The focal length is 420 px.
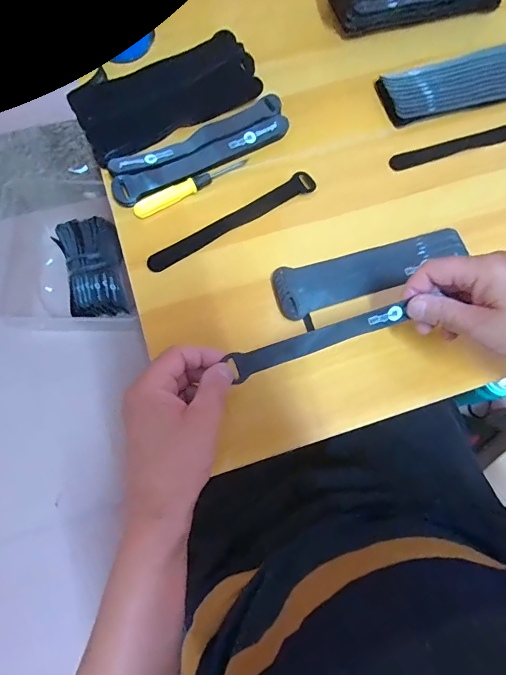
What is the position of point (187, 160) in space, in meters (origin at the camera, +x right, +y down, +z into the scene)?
(-0.069, -0.186, 0.438)

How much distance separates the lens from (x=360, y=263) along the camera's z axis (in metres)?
0.431

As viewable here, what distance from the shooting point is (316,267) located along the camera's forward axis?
16.89 inches

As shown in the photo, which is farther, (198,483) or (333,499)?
(333,499)

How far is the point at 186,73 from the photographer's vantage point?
46.1 cm

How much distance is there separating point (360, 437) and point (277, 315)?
179 millimetres

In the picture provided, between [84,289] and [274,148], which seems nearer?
[274,148]

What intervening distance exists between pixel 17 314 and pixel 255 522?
79.3 centimetres

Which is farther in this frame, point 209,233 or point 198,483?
point 209,233

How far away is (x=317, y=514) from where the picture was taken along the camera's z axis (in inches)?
17.95

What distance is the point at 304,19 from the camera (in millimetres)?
530

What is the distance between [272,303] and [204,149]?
181 millimetres

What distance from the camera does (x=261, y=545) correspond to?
0.438 metres

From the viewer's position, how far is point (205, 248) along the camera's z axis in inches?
17.21

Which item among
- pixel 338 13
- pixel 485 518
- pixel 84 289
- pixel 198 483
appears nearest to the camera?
pixel 198 483

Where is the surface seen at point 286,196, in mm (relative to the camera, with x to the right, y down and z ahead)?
(36, -151, 446)

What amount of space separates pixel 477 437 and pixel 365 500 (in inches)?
15.64

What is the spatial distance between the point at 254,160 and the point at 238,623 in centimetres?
47.3

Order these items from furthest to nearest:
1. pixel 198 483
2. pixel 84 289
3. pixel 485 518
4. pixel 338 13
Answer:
pixel 84 289 → pixel 338 13 → pixel 485 518 → pixel 198 483

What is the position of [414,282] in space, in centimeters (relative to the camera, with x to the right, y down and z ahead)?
(13.6, -4.7, 35.1)

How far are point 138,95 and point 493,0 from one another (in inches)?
17.49

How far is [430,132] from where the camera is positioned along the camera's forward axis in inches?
18.50

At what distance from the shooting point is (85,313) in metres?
0.846
